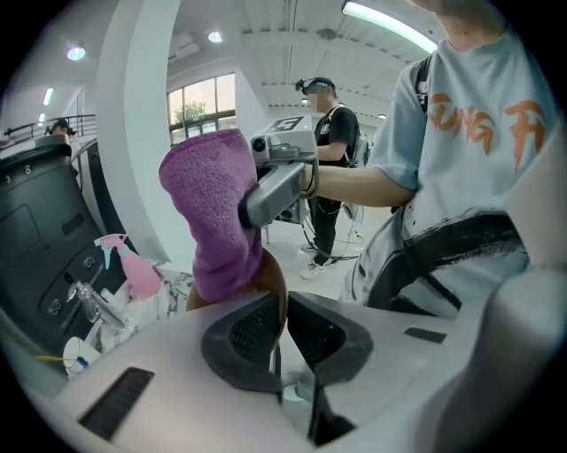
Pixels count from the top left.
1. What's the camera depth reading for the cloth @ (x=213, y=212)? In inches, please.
2.8
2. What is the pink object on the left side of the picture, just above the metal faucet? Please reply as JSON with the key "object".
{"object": "spray bottle"}
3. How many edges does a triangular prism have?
Nine edges
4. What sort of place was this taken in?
A bright indoor room with white walls
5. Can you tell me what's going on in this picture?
A person in a light blue T-shirt holds a gripper device near a purple cloth, while another person wearing a cap stands in the background.
